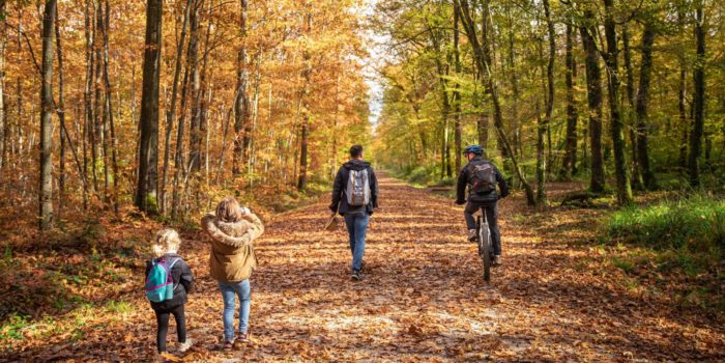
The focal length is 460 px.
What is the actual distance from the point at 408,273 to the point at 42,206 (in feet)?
23.8

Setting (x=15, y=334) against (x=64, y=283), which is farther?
(x=64, y=283)

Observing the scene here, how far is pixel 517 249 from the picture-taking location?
10.4 metres

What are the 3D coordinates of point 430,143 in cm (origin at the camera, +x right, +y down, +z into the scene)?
(684, -381, 4662)

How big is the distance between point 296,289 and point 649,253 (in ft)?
20.9

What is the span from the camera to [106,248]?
29.6 ft

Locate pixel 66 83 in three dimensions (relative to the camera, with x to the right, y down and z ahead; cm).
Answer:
(-1432, -474, 2239)

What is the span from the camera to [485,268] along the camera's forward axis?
750 cm

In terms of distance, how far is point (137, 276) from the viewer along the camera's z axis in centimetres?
841

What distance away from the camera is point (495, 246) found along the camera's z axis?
321 inches

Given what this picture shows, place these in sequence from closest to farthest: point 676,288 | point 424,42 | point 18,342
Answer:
point 18,342, point 676,288, point 424,42

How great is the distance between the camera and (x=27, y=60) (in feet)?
45.8

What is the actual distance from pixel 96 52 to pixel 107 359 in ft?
45.9

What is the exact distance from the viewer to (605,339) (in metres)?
5.08

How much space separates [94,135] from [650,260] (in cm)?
1536

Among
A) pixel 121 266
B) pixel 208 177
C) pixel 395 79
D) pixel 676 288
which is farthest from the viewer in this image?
pixel 395 79

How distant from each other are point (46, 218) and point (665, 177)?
22.6 metres

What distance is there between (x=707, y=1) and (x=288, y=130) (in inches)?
714

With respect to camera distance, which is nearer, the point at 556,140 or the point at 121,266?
the point at 121,266

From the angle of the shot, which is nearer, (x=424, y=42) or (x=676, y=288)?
(x=676, y=288)

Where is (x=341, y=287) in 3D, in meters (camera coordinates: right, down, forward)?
(-0.34, 1.70, 7.42)

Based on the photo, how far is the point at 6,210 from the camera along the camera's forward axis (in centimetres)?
1035

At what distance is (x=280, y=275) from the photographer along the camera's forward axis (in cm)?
845
